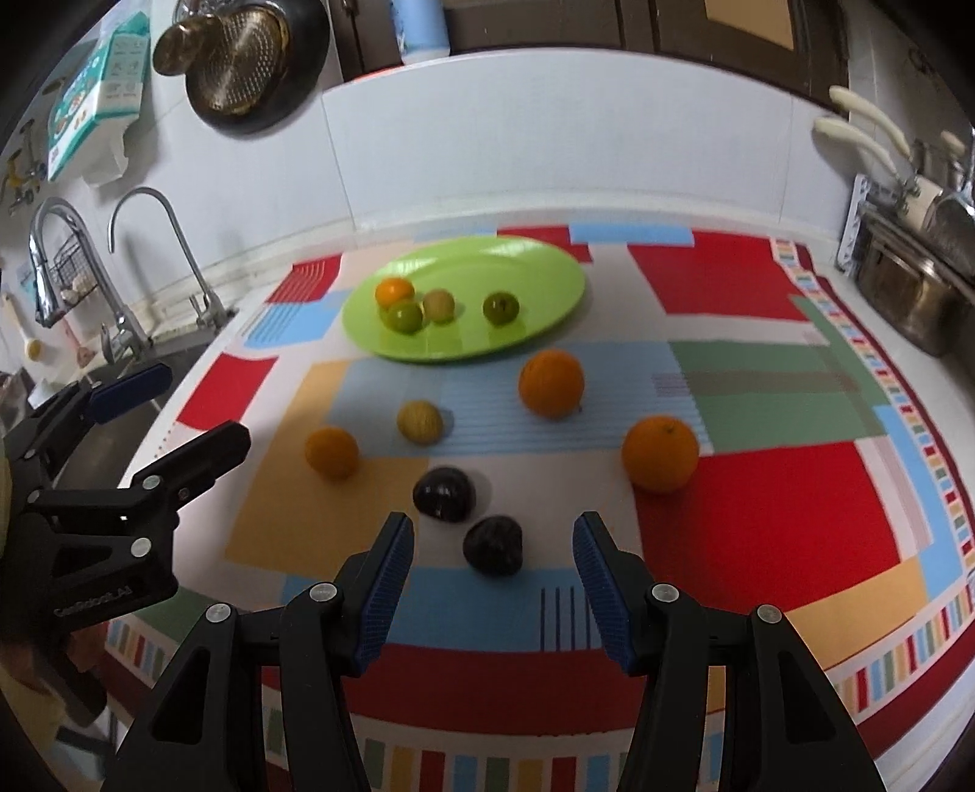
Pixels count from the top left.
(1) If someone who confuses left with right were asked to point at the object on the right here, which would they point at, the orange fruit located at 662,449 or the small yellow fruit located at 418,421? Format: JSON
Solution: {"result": "the small yellow fruit"}
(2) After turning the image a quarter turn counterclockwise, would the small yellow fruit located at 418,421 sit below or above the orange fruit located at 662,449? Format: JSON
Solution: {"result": "below"}
